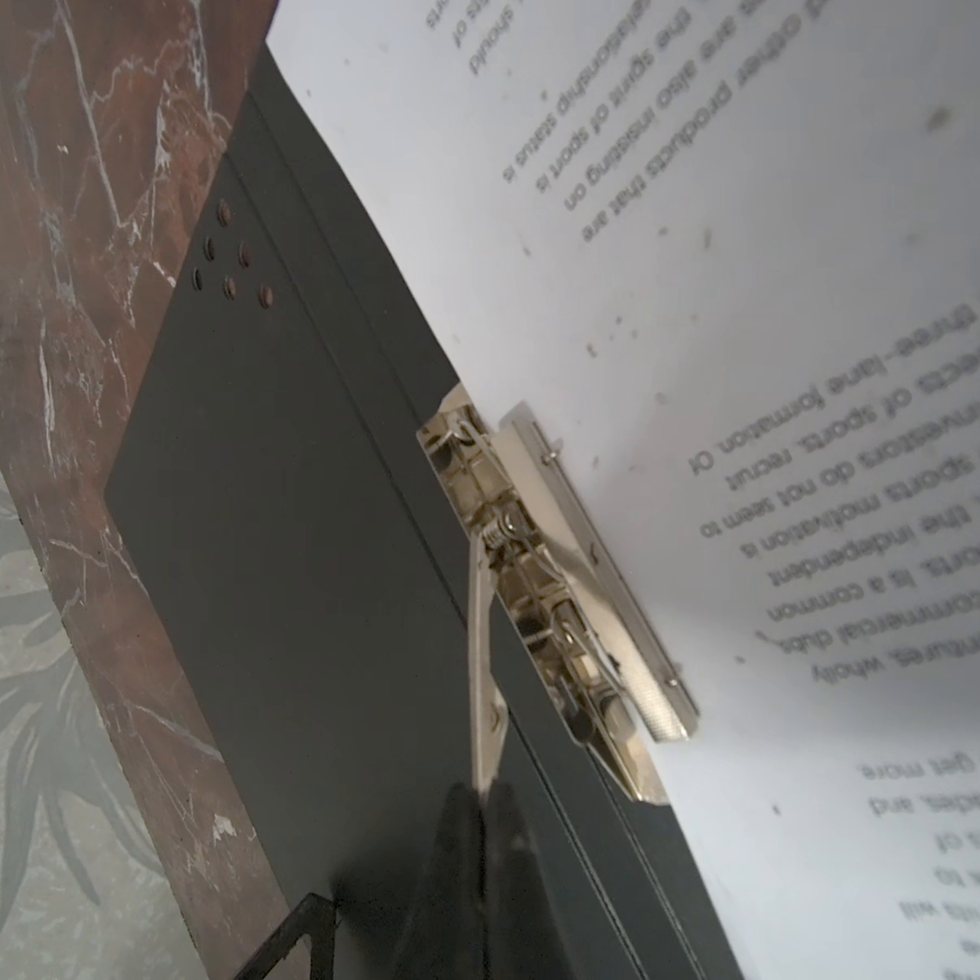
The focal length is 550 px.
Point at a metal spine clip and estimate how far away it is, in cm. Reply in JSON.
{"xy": [585, 630], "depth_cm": 11.5}
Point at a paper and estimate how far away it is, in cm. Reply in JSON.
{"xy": [857, 263], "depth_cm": 7.7}
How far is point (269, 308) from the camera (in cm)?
17.4
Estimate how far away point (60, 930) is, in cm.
50.4
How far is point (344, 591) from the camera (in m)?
0.19
